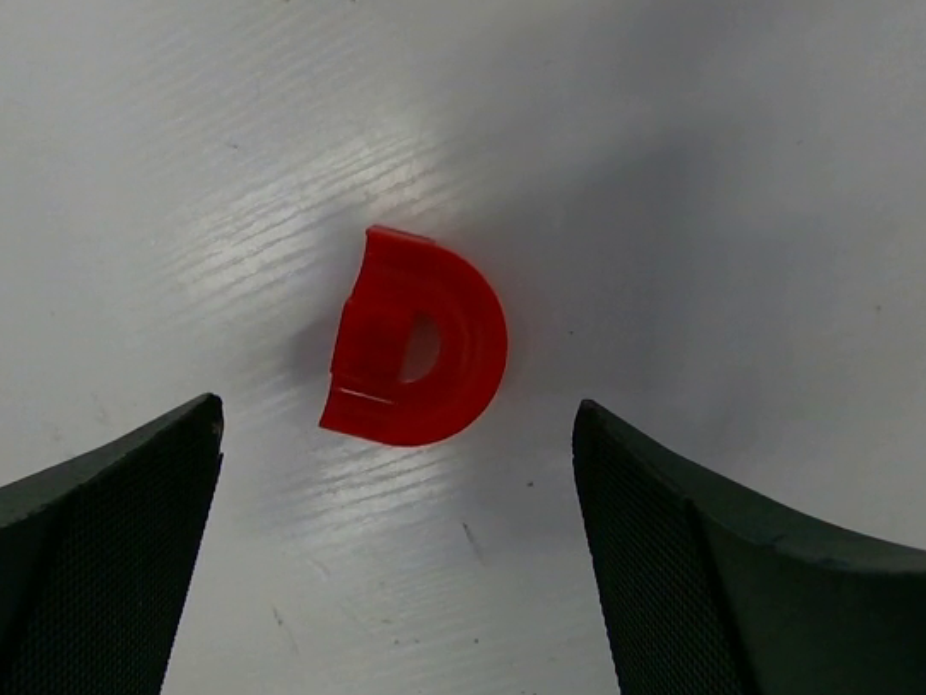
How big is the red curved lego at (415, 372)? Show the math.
True size ≈ 4.8 cm
Edge pixels: (397, 444), (446, 249)
Size in the image = √((446 − 397)² + (444 − 249)²) = 201 px
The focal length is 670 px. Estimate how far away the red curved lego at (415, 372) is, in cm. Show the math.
Depth = focal length × true size ÷ size in the image = 670 × 4.8 ÷ 201 = 16.0 cm
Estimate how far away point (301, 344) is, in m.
0.17
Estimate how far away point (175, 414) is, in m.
0.13
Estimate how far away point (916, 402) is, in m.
0.16
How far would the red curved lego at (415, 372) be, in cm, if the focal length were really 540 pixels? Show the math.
Depth = focal length × true size ÷ size in the image = 540 × 4.8 ÷ 201 = 12.9 cm
